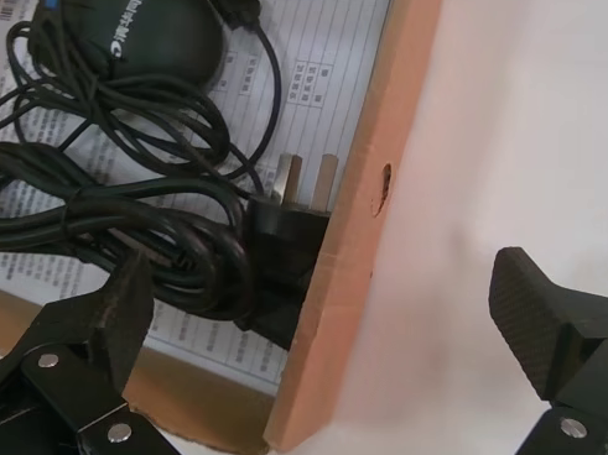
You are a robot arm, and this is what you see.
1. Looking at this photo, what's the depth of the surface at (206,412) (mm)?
183 millimeters
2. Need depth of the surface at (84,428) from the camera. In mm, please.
81 millimeters
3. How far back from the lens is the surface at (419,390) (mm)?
195 millimeters
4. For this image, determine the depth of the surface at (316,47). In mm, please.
215 millimeters
